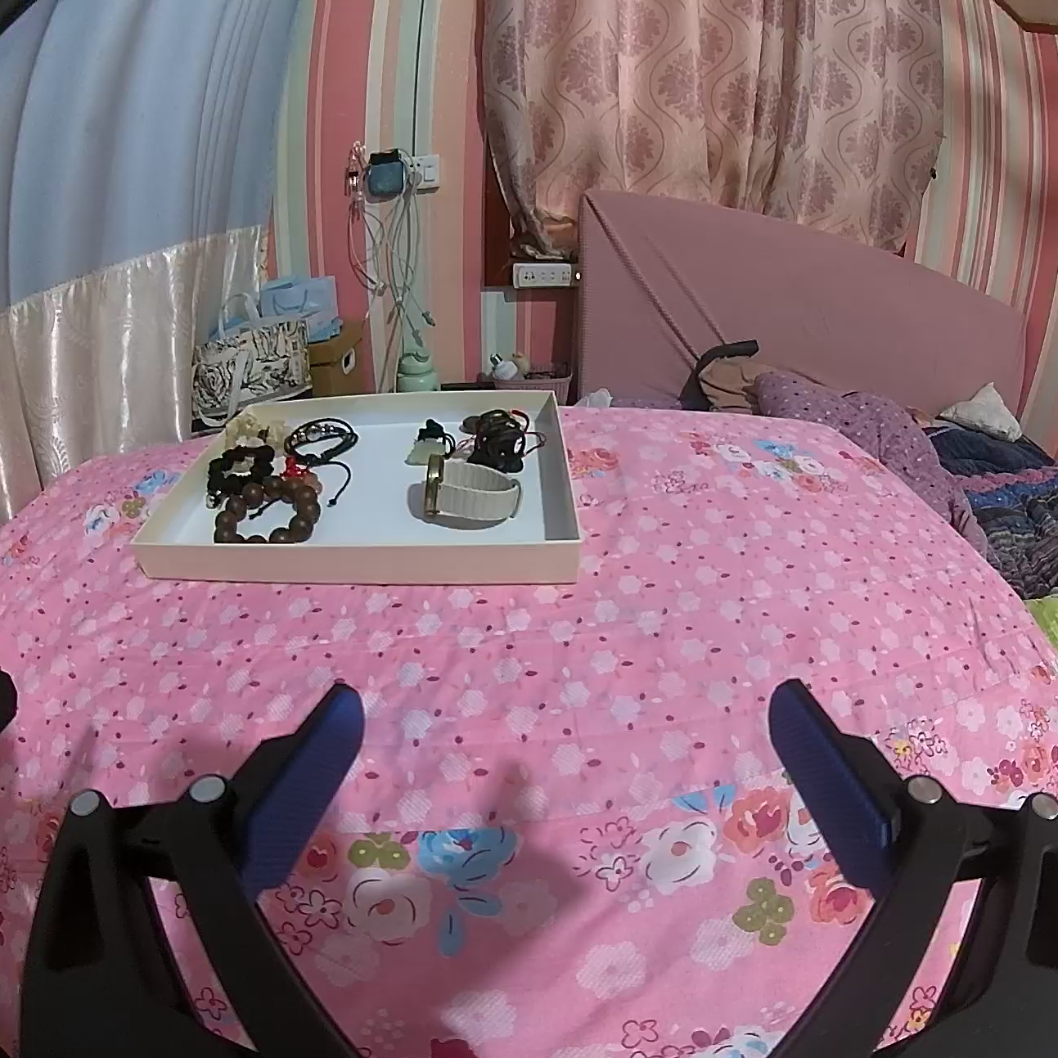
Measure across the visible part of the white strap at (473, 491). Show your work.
Real size: about 5.6 cm
Endpoints: (440, 486), (520, 499)
Apparent size = sqrt((520 - 440)^2 + (499 - 486)^2) = 81 px
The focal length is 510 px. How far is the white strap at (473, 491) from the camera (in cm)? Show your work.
Distance from the camera = focal length * real size / apparent size = 510 * 5.6 / 81 = 35.3 cm
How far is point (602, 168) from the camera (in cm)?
97.9
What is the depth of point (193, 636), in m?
0.251
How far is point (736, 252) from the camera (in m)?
1.089
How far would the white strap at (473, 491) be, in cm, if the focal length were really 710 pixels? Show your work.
Distance from the camera = focal length * real size / apparent size = 710 * 5.6 / 81 = 49.1 cm
